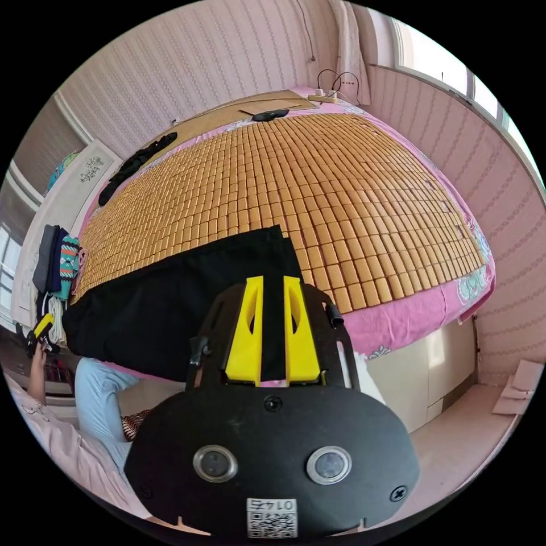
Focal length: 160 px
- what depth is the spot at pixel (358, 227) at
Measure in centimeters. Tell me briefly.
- 29.5 cm or so.
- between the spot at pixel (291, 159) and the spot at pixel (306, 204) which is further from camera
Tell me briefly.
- It would be the spot at pixel (291, 159).
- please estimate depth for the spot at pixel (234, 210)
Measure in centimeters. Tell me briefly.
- Its depth is about 36.8 cm.
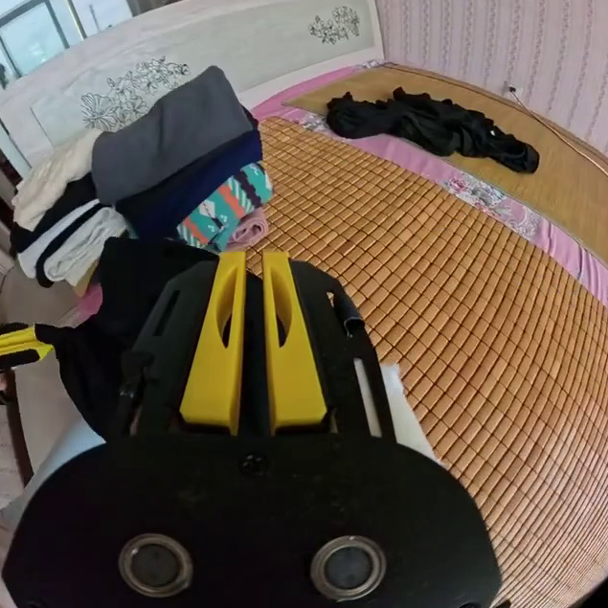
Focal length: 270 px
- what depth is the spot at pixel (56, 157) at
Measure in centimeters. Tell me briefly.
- 42.1 cm or so.
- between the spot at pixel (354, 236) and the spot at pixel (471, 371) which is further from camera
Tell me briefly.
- It would be the spot at pixel (354, 236).
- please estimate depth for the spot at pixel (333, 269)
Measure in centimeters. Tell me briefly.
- Its depth is about 58.9 cm.
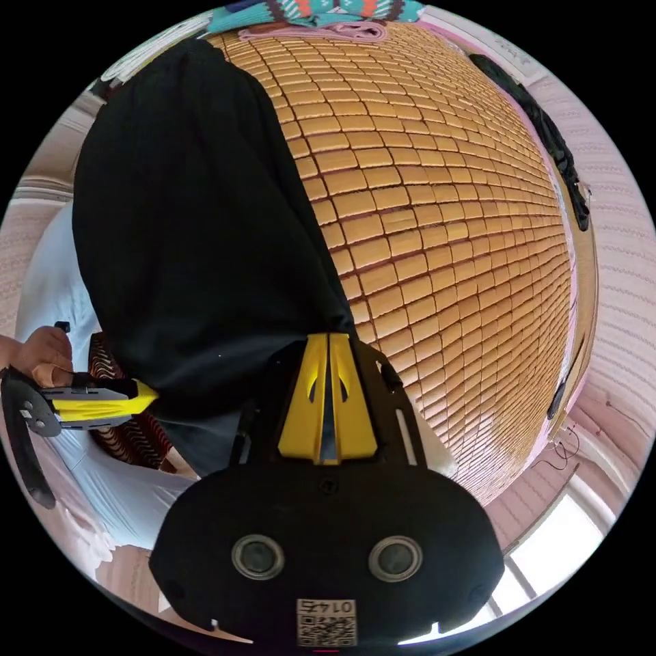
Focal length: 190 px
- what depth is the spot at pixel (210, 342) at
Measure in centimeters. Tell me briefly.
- 15.6 cm or so.
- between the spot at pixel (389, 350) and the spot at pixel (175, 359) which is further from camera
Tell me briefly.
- It would be the spot at pixel (389, 350).
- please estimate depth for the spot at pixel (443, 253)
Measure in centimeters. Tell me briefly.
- Its depth is about 19.7 cm.
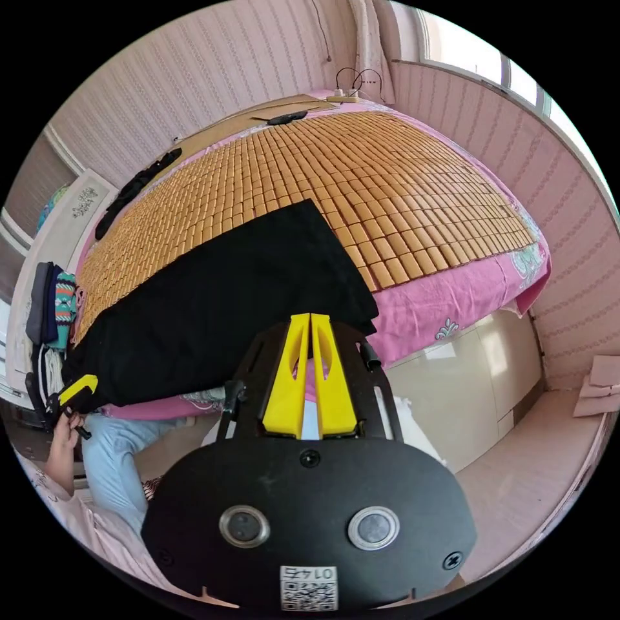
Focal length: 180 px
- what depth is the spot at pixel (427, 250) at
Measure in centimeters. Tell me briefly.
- 25.7 cm or so.
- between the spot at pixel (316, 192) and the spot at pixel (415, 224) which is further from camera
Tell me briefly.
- It would be the spot at pixel (316, 192).
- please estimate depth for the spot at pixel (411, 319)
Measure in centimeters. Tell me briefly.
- Its depth is about 24.3 cm.
